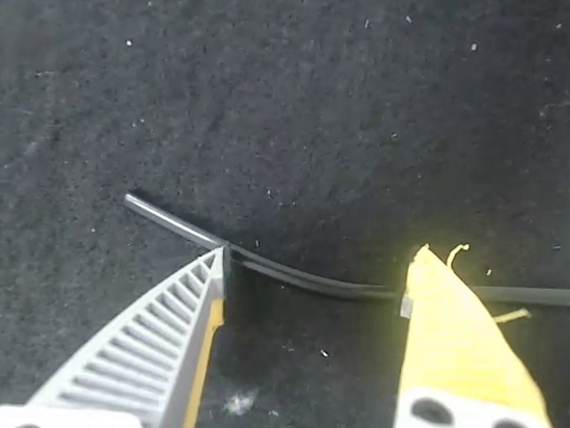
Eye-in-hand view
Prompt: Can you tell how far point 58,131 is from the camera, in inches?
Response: Seen from the camera, point 58,131 lies at a depth of 4.9 inches.

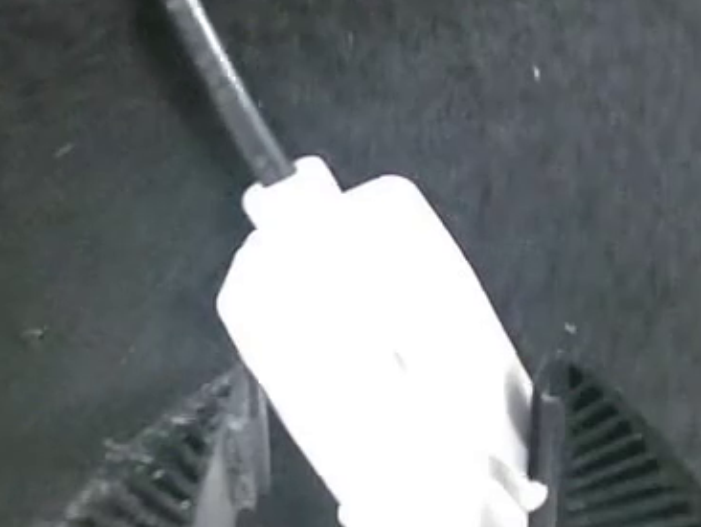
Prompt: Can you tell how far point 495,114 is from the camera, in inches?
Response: Seen from the camera, point 495,114 lies at a depth of 4.7 inches.

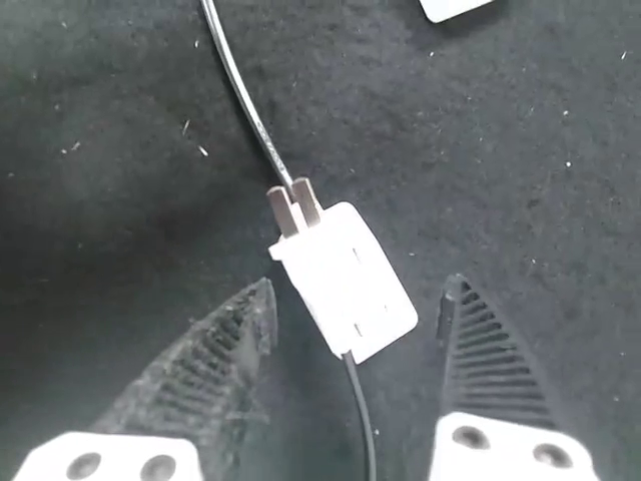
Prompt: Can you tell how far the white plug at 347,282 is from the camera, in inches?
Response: Seen from the camera, the white plug at 347,282 lies at a depth of 5.8 inches.

